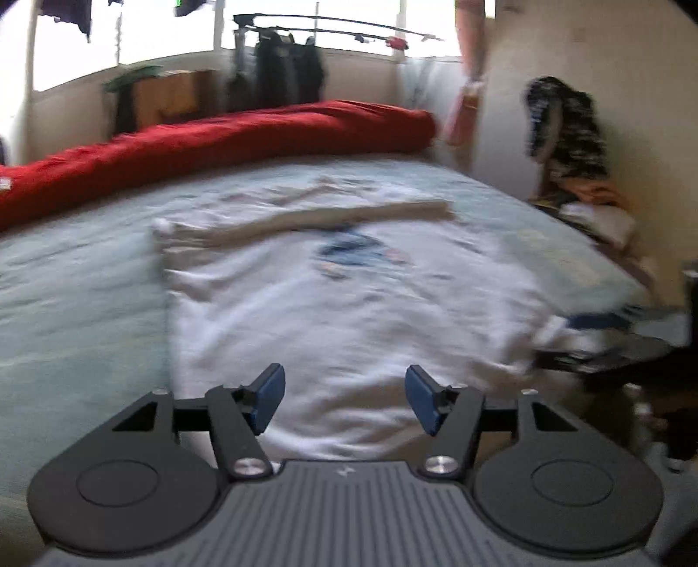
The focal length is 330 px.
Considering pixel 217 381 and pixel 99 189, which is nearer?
pixel 217 381

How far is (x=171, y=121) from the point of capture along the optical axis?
4.651ft

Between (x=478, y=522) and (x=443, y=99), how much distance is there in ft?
8.269

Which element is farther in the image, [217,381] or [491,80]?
[491,80]

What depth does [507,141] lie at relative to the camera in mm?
1530

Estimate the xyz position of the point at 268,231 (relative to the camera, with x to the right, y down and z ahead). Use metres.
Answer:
(-0.092, -0.075, 0.378)

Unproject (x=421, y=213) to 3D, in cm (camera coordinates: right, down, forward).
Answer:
(11.4, -12.1, 47.2)

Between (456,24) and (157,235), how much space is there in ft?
6.816

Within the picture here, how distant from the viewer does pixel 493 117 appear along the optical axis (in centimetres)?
157.3

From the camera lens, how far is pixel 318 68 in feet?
5.829

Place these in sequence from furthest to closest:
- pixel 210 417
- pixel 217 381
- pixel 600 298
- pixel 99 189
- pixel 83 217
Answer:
pixel 99 189 → pixel 83 217 → pixel 600 298 → pixel 217 381 → pixel 210 417

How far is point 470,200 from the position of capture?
0.583 metres

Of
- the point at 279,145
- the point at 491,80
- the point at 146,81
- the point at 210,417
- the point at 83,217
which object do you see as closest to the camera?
the point at 210,417

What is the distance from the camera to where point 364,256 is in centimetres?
34.4

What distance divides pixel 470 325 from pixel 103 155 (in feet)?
2.802

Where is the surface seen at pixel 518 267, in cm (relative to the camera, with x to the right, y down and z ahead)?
(21.7, -3.3, 36.6)

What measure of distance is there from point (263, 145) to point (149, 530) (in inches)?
32.91

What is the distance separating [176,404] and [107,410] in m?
0.146

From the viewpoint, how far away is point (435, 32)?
1.843 metres

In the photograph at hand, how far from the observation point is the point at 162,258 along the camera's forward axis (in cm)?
33.7

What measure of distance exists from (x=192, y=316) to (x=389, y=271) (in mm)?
191

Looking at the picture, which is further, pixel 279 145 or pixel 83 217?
pixel 279 145

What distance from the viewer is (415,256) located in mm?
357
